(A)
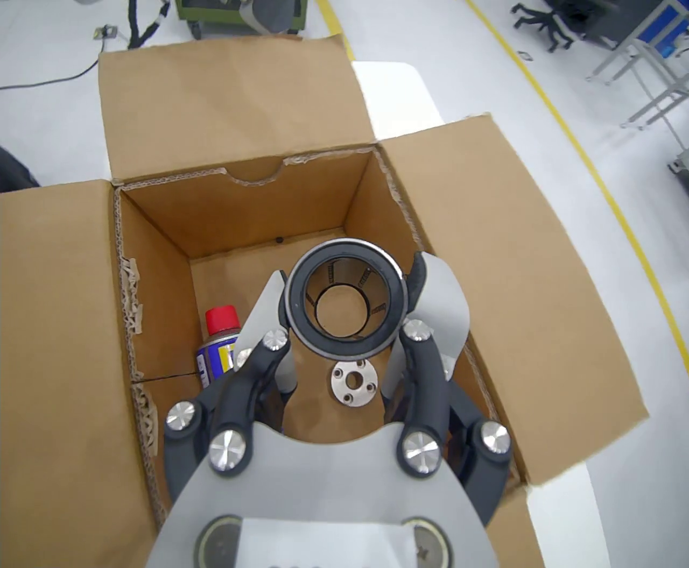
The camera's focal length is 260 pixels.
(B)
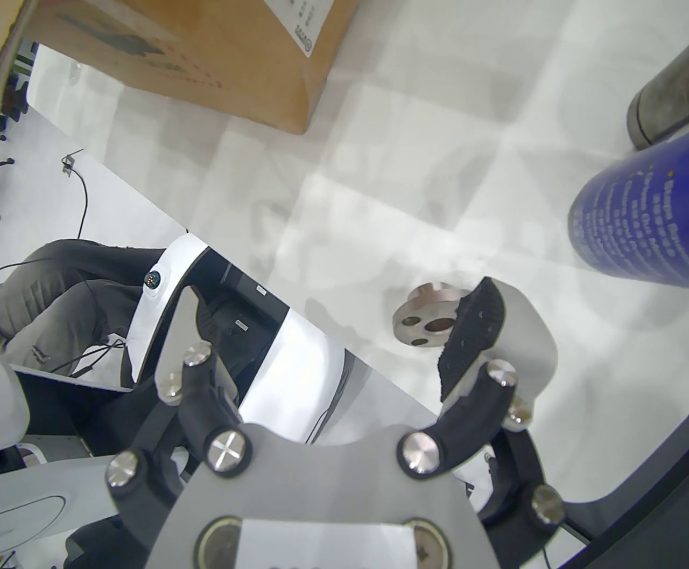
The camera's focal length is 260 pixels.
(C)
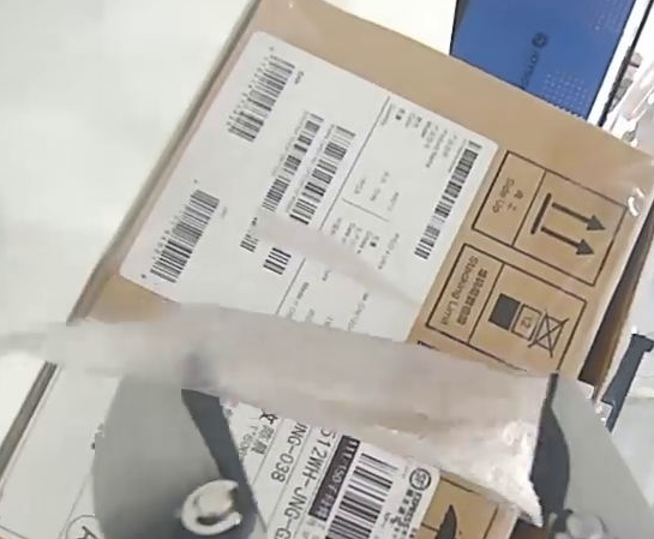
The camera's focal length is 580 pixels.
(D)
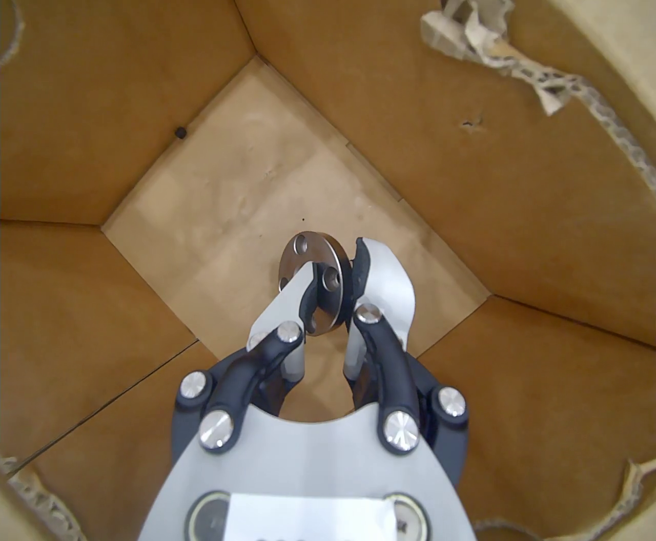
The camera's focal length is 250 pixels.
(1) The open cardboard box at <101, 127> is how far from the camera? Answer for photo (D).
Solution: 15.4cm
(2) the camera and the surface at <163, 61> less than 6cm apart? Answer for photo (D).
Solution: no
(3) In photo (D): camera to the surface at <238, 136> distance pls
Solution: 20.5cm
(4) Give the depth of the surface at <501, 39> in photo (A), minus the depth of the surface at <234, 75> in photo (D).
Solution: 176.0cm
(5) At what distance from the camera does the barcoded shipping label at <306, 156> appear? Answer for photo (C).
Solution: 21.4cm
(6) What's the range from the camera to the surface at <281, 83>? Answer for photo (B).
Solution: 15.9cm
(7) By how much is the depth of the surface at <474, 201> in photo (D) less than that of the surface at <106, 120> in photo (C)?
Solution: 5.9cm
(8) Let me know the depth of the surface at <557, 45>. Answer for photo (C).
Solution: 332.8cm
